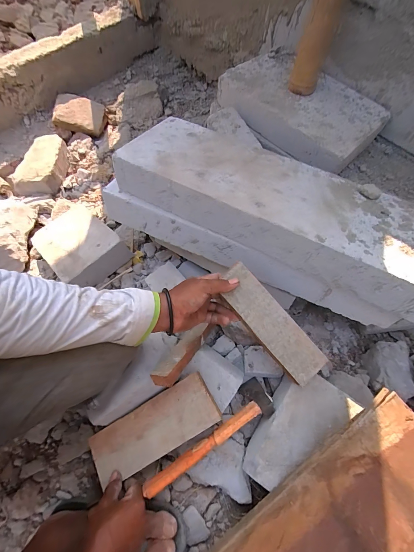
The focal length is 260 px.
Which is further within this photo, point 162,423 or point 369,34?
point 369,34

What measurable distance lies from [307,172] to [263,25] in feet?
1.853

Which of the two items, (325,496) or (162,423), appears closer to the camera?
(325,496)

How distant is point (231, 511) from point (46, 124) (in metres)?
1.218

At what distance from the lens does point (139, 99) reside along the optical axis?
0.963 m

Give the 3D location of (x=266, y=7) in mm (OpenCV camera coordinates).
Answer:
(162, -724, 711)

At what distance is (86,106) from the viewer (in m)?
0.923

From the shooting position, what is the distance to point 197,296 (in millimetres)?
382

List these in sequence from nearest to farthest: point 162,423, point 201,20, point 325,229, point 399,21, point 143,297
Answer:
point 143,297 < point 325,229 < point 162,423 < point 399,21 < point 201,20

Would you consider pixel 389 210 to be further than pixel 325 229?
Yes

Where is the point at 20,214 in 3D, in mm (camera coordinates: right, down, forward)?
(-489, -161, 689)

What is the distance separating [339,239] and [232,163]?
24.3 centimetres

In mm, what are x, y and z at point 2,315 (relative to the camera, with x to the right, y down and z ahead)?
(-222, 43, 286)

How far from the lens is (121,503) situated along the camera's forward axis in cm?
38.2

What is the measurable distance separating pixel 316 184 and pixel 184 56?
93.6 centimetres

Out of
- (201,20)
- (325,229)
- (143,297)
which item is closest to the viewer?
(143,297)

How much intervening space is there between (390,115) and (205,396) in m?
0.792

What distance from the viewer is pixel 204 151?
0.523 m

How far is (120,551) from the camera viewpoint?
35.5 centimetres

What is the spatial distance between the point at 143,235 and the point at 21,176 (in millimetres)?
464

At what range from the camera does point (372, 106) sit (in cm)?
65.9

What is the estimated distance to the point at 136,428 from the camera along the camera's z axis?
46.9cm

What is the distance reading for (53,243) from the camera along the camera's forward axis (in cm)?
65.6
